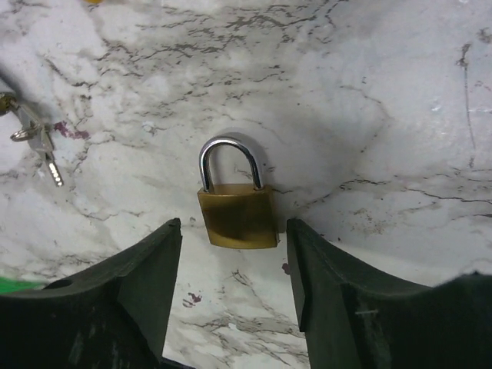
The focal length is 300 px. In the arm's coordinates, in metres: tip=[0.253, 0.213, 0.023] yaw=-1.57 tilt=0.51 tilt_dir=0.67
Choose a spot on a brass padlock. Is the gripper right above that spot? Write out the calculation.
Brass padlock: at (238, 211)
Spot straight below the gripper: (237, 225)
Gap right in the image ~ 0.001 m
Gap up in the image ~ 0.009 m
Image right, in the arm's axes = (cos(yaw), sin(yaw)) = (cos(-1.57), sin(-1.57)) = (0.001, -1.000)
Image up, in the arm's axes = (-sin(yaw), cos(yaw)) = (1.000, 0.001)
Move = gap right * image right + gap up * image up = 0.001 * (0.001, -1.000) + 0.009 * (1.000, 0.001) = (0.009, -0.001) m
Goal = tip + move = (0.253, 0.213) + (0.009, -0.001) = (0.262, 0.212) m
Distance to move = sqrt(0.009**2 + (-0.001)**2) = 0.009 m
Lined up (within 0.02 m)? 0.009 < 0.02, so yes
